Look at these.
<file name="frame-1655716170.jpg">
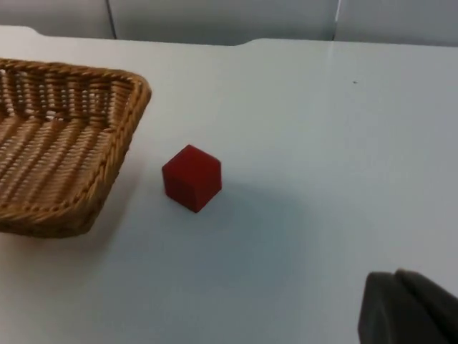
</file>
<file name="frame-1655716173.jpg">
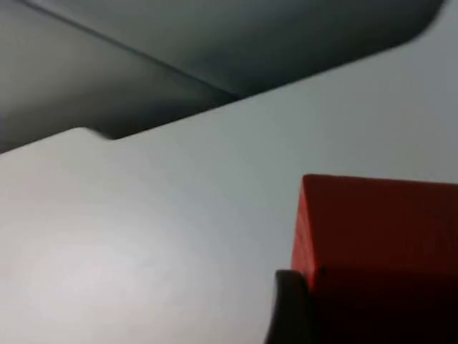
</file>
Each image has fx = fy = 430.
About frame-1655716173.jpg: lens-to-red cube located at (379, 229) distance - 0.103 m.
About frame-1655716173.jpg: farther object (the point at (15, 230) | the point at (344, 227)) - The point at (15, 230).
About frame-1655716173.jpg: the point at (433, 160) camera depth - 0.334 m.
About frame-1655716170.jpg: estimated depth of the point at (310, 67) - 0.713 m.
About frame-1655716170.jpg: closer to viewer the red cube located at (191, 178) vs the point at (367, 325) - The point at (367, 325).
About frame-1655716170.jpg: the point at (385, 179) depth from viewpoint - 0.548 m.
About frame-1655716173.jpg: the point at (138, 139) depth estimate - 0.475 m.
